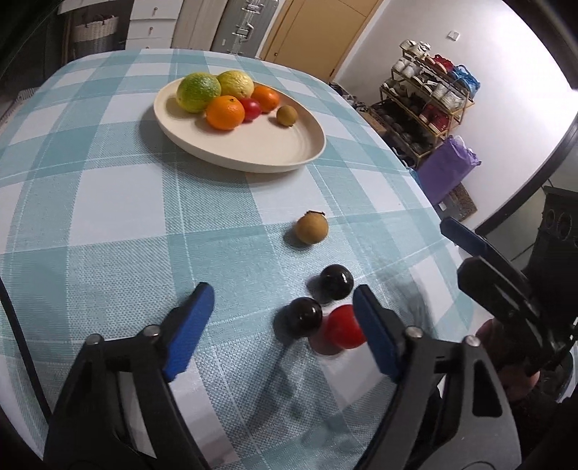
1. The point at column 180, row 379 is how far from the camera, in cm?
10.2 cm
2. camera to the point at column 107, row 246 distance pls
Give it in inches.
4.9 in
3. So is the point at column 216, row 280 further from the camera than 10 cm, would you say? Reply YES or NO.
YES
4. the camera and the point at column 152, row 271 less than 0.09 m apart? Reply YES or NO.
NO
